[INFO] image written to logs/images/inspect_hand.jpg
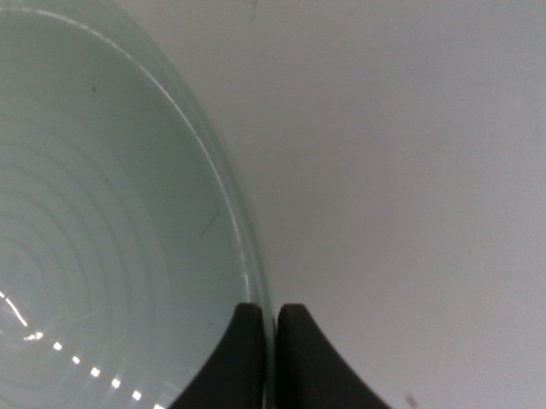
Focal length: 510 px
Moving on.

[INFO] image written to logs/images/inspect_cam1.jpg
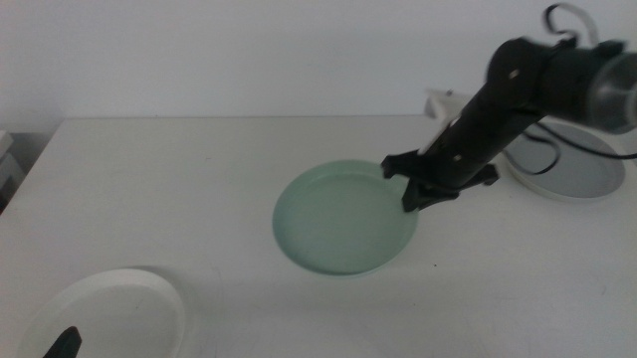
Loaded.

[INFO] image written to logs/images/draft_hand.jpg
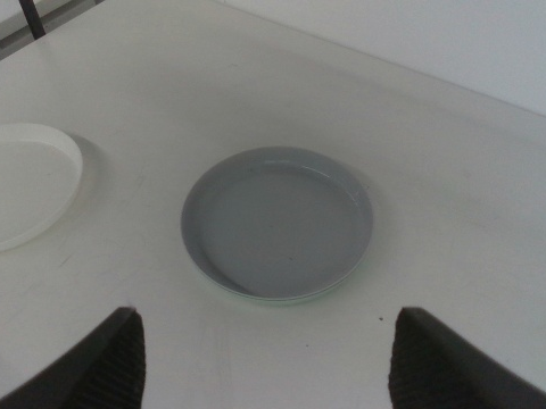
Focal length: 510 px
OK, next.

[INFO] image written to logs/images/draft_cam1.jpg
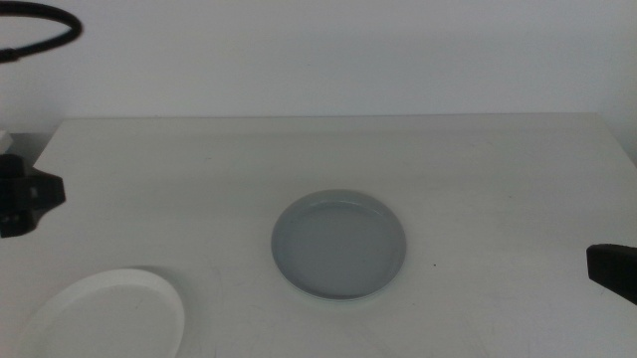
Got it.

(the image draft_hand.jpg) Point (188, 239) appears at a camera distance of 19 in.
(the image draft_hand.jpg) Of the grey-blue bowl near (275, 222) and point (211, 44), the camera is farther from point (211, 44).
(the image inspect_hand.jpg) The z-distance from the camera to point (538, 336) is 7 in.
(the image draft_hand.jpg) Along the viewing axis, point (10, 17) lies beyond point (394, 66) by 5 in.
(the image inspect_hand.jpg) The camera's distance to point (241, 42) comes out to 7 in.
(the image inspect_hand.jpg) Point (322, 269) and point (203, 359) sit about 4 in from each other.
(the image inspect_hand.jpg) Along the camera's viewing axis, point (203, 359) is 3 in out.
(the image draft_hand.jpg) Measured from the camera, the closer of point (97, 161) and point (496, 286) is point (496, 286).
